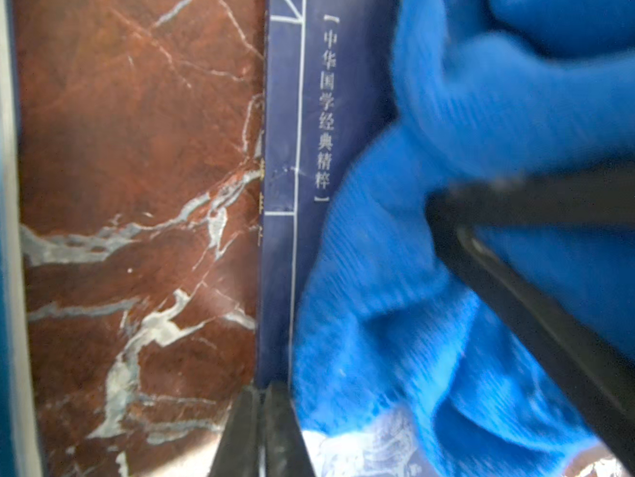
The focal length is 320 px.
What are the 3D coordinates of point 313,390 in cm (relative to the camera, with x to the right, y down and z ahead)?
(-0.2, 4.3, 10.2)

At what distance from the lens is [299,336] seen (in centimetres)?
10.1

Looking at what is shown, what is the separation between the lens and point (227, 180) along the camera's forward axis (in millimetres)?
91

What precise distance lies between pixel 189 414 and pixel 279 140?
0.266 feet

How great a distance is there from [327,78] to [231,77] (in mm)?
29

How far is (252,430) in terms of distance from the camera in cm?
7.6

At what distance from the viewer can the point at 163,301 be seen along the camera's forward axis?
87 millimetres

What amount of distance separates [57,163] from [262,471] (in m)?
0.083

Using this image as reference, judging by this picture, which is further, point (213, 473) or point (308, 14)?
point (308, 14)

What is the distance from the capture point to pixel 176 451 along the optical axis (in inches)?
3.72

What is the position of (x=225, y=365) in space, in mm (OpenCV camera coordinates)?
(-29, 36, 99)

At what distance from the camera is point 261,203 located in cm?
9.6

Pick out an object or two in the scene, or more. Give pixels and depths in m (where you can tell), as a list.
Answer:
- book (283, 130): 0.094 m
- bunched cloth (502, 103)

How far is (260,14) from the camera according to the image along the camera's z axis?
0.292 ft

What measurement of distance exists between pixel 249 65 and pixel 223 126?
1.8 centimetres

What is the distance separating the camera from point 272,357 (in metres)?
0.102

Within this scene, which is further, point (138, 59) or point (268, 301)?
point (268, 301)
